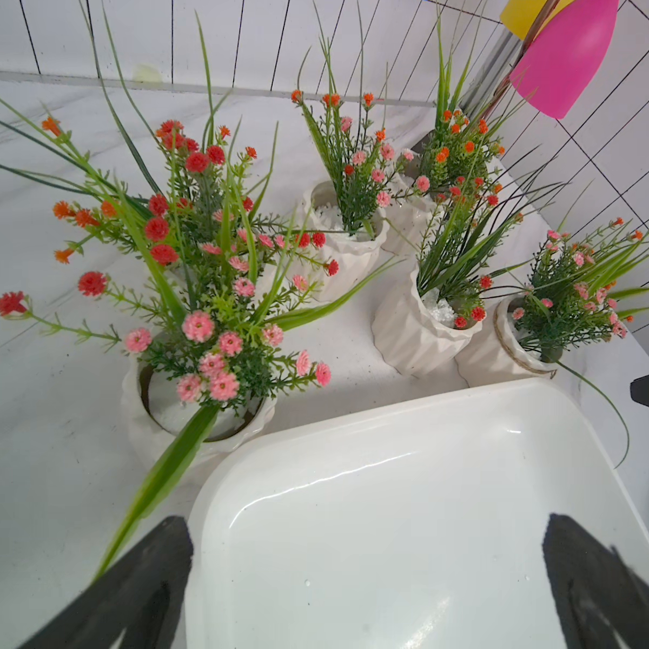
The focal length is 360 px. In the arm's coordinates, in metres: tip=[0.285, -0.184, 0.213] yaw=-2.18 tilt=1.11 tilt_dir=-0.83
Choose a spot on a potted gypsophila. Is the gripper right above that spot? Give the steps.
Potted gypsophila: pixel (418, 342)
Where the gripper would land: (237, 566)
Error right in the image ≈ 0.123 m
Error up in the image ≈ 0.163 m
Image right, in the arm's axes = (cos(yaw), sin(yaw)) = (cos(-2.18), sin(-2.18)) = (-0.572, -0.820)
Image up, in the arm's axes = (-sin(yaw), cos(yaw)) = (0.820, -0.572)
Move = error right × image right + error up × image up = 0.123 × (-0.572, -0.820) + 0.163 × (0.820, -0.572) = (0.063, -0.194) m
Target = tip + move = (0.285, -0.184) + (0.063, -0.194) = (0.348, -0.378) m
Distance to move = √(0.063² + (-0.194)²) = 0.204 m
Lined up (within 0.02 m)? 0.204 ≥ 0.02, so no
